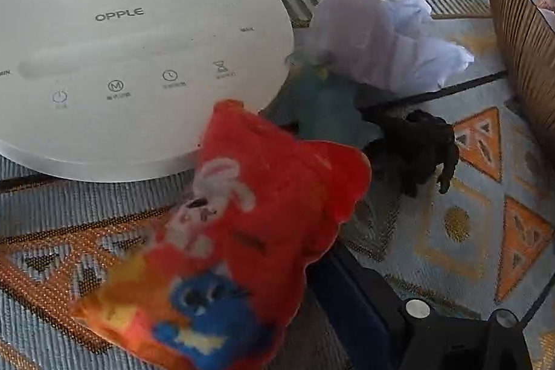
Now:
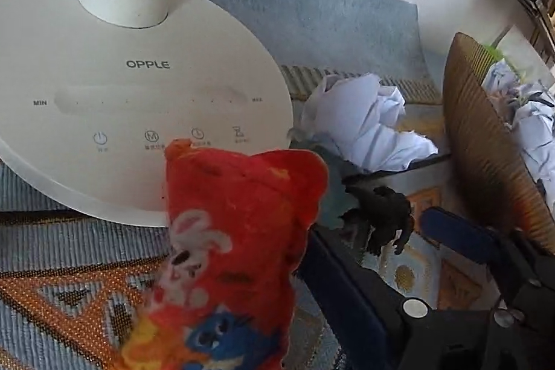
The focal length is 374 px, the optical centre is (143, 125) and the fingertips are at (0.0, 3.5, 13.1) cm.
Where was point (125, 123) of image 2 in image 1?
[90, 77]
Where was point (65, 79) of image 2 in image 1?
[30, 46]
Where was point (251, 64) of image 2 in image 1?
out of view
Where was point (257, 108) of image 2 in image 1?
[246, 39]
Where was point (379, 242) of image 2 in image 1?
[415, 181]
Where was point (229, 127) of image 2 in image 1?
[211, 63]
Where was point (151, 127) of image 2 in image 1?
[117, 76]
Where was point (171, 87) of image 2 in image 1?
[144, 33]
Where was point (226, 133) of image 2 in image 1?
[206, 69]
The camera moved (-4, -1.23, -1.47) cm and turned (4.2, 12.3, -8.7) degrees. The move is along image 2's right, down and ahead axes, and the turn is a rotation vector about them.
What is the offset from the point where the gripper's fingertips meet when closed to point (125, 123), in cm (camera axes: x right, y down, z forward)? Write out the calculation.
In image 1: (90, 77)
Lens distortion: small
With the camera's turn undone = (90, 77) rotated by (-4.2, -12.3, 8.7) degrees = (12, 89)
Parallax in x = 12 - 125 = -113 px
Pixels from centre = 12 - 143 = -131 px
Depth = (focal length · move right - pixels from centre · move ahead) / parallax = (374 · (-4) - (-131) · (-1.47)) / (-113) = (-1496 - 192.57) / (-113) = -1688.57 / (-113) = 14.9 cm
Right of the camera = (x - centre x) · depth / focal length = (125 - 143) · 14.9 / 374 = -0.7 cm
Down from the camera = (y - centre y) · depth / focal length = (123 - 125) · 14.9 / 374 = -0.1 cm
Offset = (right, down, depth) - fingertips = (-0.7, -0.1, 14.9) - (0.0, 3.5, 13.1) = (-0.7, -3.6, 1.8) cm
Would closing now pinch that exact spot? no
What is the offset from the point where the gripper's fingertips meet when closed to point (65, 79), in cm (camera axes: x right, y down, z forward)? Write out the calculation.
In image 1: (30, 46)
Lens distortion: small
With the camera's turn undone = (30, 46) rotated by (-4.2, -12.3, 8.7) degrees = (-50, 45)
Parallax in x = -50 - 65 = -115 px
Pixels from centre = -50 - 143 = -193 px
Depth = (focal length · move right - pixels from centre · move ahead) / parallax = (374 · (-4) - (-193) · (-1.47)) / (-115) = (-1496 - 283.71) / (-115) = -1779.71 / (-115) = 15.5 cm
Right of the camera = (x - centre x) · depth / focal length = (65 - 143) · 15.5 / 374 = -3.2 cm
Down from the camera = (y - centre y) · depth / focal length = (79 - 125) · 15.5 / 374 = -1.9 cm
Offset = (right, down, depth) - fingertips = (-3.2, -1.9, 15.5) - (0.0, 3.5, 13.1) = (-3.2, -5.4, 2.4) cm
Would closing now pinch that exact spot? no
